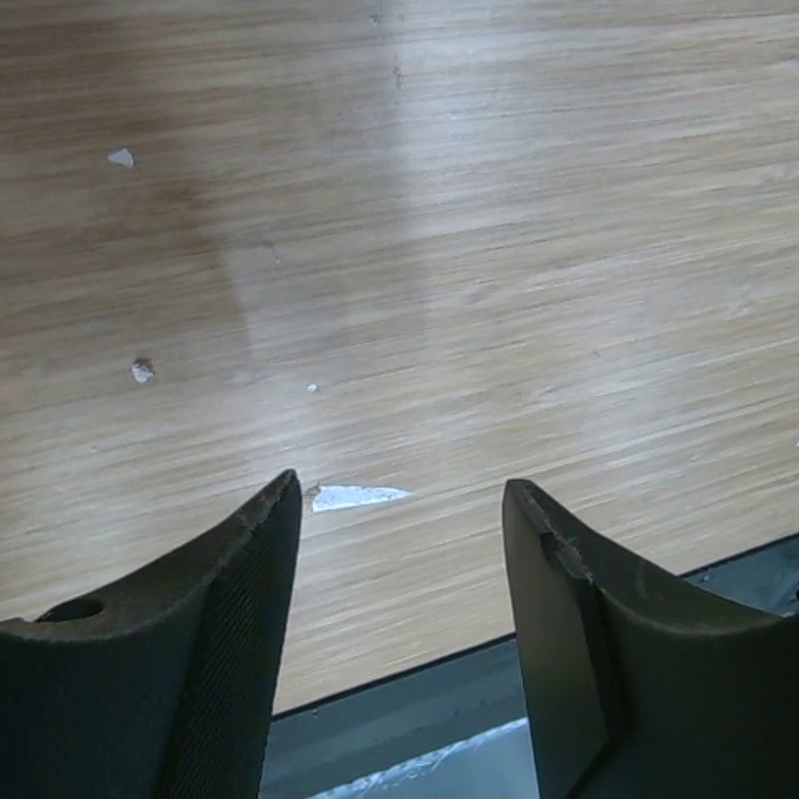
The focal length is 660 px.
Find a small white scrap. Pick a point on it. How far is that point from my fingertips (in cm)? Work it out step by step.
Where the fingertips would meet: at (406, 483), depth ≈ 14.9 cm
Small white scrap: at (332, 498), depth ≈ 21.8 cm
Ahead = object depth − fingertip depth = 21.8 − 14.9 = 6.9 cm
Right of the fingertips ≈ -2.6 cm
Down from the fingertips ≈ 1.4 cm
Distance = √(ahead² + right² + down²) = √(6.9² + (-2.6)² + 1.4²) = 7.5 cm
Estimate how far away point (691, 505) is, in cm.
31.5
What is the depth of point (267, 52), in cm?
12.6
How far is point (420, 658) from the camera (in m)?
0.320
